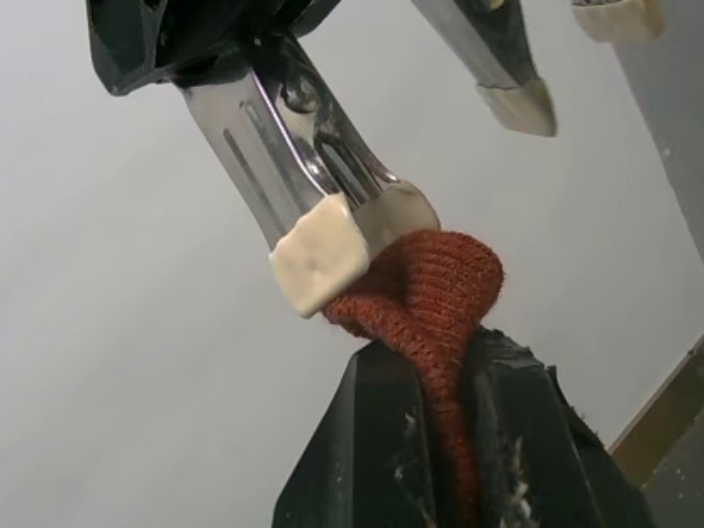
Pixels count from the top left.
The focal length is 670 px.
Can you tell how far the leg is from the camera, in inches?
Not in this picture

Distance between the spot at pixel <445, 260> and the spot at pixel <363, 243> please
Give it in inches.
0.5

I'd like the distance from the camera to the spot at pixel <304, 527>. Give it in inches.
2.5

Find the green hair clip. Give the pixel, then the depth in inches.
Can't see any green hair clip

Give a pixel on a metal clip, and its distance along the optical axis in inches.
<296, 172>, 3.9 inches

